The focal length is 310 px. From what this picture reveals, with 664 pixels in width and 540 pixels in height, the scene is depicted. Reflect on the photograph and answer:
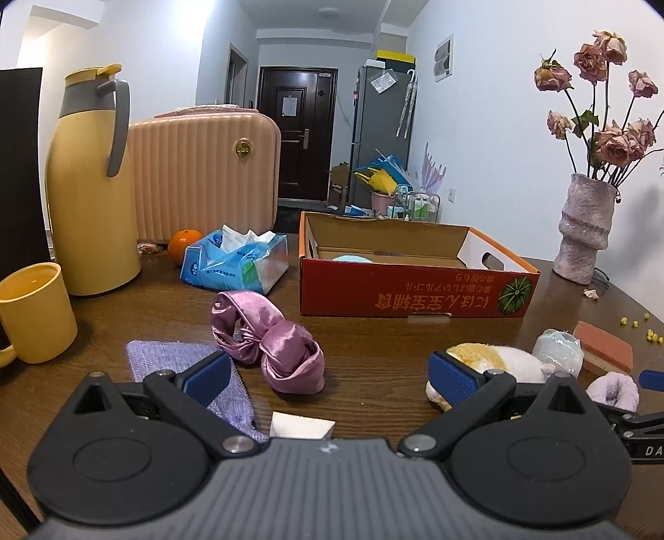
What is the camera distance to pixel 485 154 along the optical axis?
139.4cm

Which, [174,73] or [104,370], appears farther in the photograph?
[174,73]

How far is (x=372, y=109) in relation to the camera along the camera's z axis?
8.840 feet

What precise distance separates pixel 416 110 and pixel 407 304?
2.854 m

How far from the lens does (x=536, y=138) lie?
959 mm

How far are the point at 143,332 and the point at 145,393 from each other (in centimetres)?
25.9

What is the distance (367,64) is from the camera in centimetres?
250.0

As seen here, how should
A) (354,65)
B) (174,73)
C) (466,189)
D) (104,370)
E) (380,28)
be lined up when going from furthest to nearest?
(354,65) → (380,28) → (174,73) → (466,189) → (104,370)

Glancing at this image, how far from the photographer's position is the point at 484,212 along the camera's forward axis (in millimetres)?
1434

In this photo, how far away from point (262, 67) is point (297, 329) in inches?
195.90

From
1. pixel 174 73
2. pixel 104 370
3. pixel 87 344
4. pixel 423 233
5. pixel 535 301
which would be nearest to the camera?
pixel 104 370

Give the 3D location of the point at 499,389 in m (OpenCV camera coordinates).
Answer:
(0.052, 0.034, 0.081)

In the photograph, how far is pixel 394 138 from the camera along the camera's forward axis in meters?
2.810

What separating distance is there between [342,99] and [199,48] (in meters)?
2.636

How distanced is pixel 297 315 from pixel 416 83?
9.976 ft

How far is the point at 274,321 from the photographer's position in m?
0.265

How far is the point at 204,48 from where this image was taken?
2047 mm

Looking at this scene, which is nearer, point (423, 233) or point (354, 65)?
point (423, 233)

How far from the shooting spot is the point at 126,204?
13.94 inches

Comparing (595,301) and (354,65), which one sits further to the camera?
(354,65)

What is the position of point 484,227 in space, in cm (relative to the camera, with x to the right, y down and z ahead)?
(78.6, -25.3, 143.3)

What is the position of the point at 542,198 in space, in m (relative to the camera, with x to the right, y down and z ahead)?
(0.812, -0.302, 0.961)

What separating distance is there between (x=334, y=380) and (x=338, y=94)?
478.6cm
